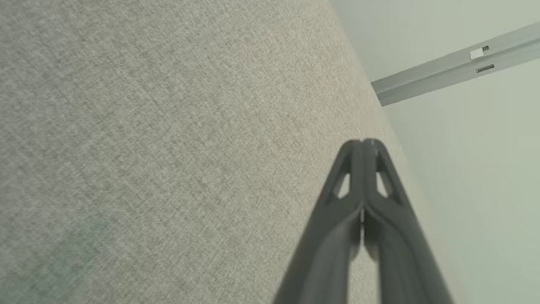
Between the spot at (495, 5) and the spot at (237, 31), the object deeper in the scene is the spot at (495, 5).
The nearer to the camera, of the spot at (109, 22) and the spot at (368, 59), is the spot at (109, 22).
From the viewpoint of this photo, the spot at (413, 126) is 771 mm away.
